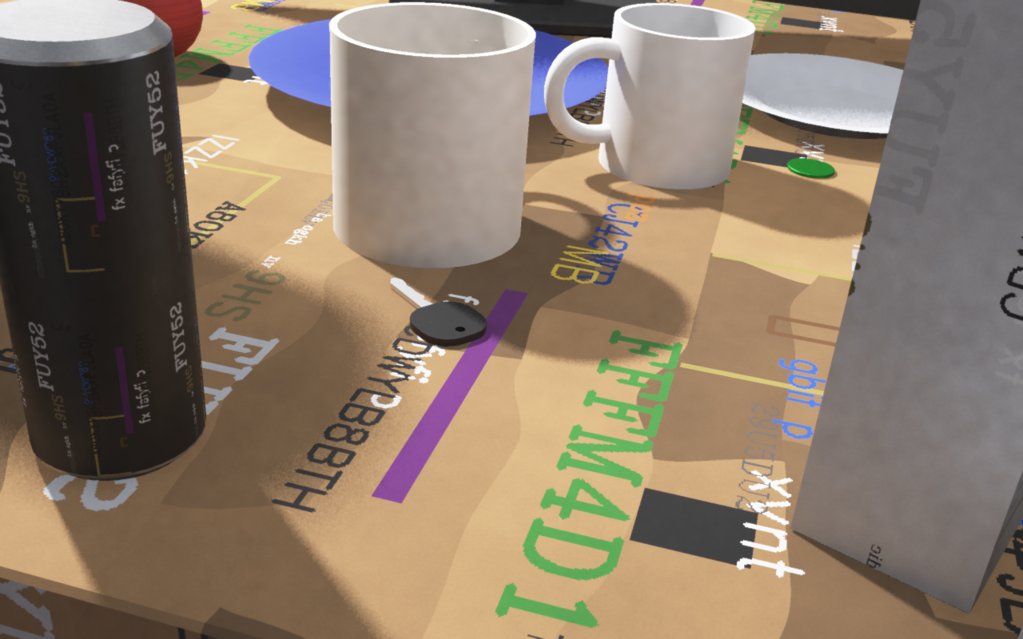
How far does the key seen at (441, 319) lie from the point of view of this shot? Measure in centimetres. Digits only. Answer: 42.1
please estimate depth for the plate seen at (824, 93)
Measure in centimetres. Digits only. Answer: 71.5
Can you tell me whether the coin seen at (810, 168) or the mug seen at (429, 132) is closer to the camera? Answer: mug
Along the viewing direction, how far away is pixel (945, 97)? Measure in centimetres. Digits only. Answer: 25.5
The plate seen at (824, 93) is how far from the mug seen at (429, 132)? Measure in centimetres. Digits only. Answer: 37.5
